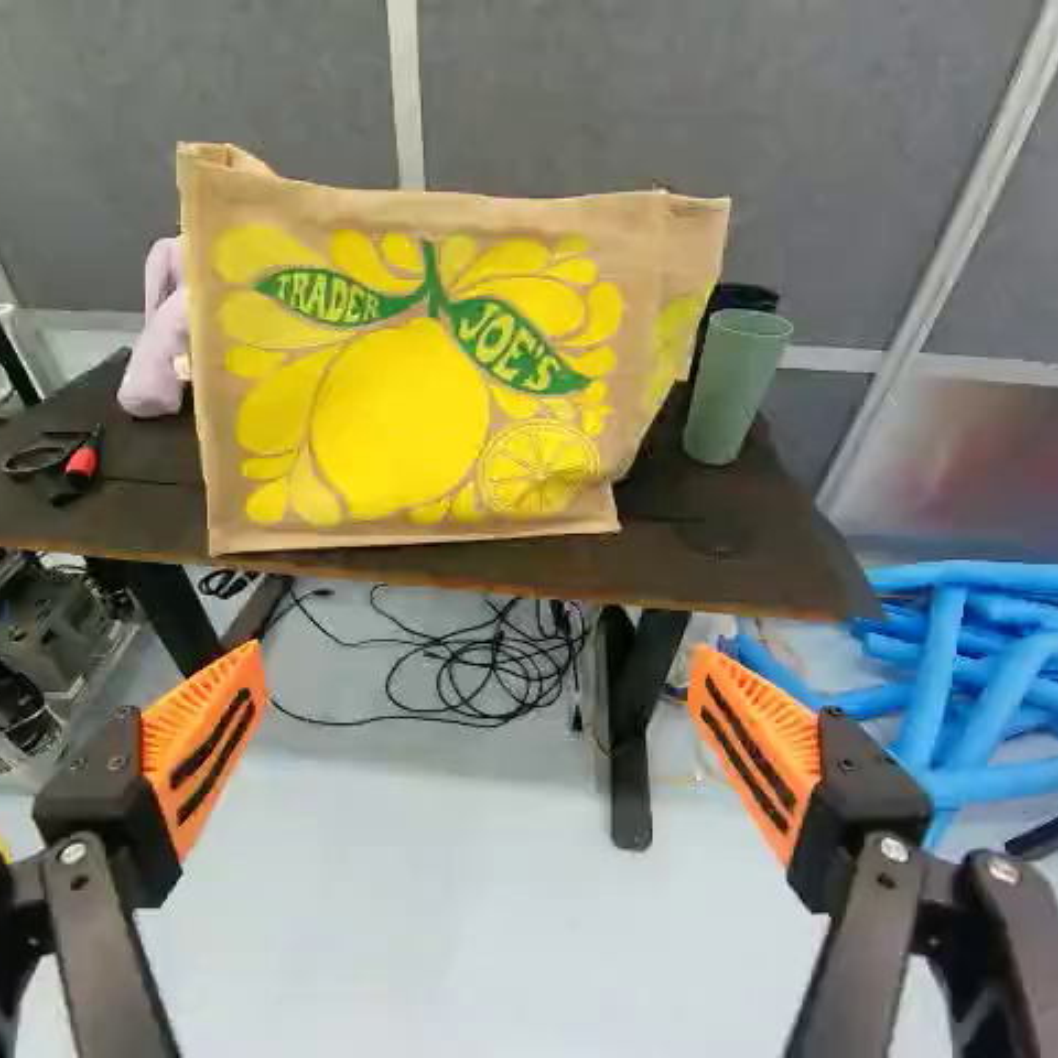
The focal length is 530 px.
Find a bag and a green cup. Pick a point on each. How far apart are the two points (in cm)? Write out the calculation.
Bag: at (417, 430), depth ~ 51.5 cm
Green cup: at (737, 384), depth ~ 63.0 cm
Gap across the image ~ 37.8 cm
Depth gap = 63.0 - 51.5 = 11.5 cm
Distance = sqrt(gap across the image**2 + depth gap**2) = sqrt(37.8**2 + 11.5**2) = 39.5 cm
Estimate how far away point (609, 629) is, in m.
1.17
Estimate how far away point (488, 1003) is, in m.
0.77
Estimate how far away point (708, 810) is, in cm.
98.2
